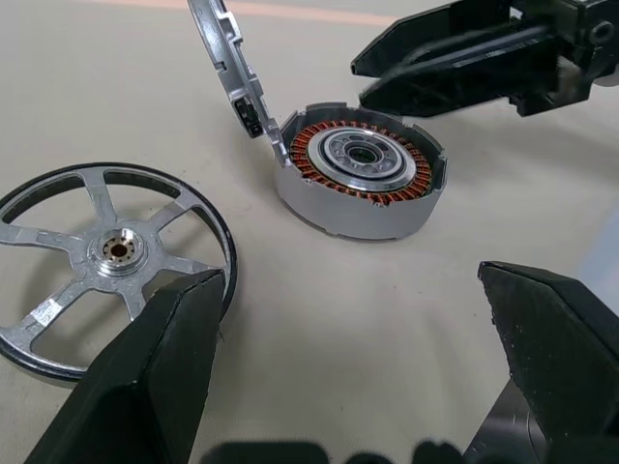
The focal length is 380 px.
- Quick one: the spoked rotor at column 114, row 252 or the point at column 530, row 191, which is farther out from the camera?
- the point at column 530, row 191
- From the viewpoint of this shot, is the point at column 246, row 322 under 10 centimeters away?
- no
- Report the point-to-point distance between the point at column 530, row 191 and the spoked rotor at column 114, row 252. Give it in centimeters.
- approx. 22.7 centimeters
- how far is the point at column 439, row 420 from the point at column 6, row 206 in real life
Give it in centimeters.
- approx. 15.7 centimeters
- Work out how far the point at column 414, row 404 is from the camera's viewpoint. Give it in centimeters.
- approx. 13.0 centimeters
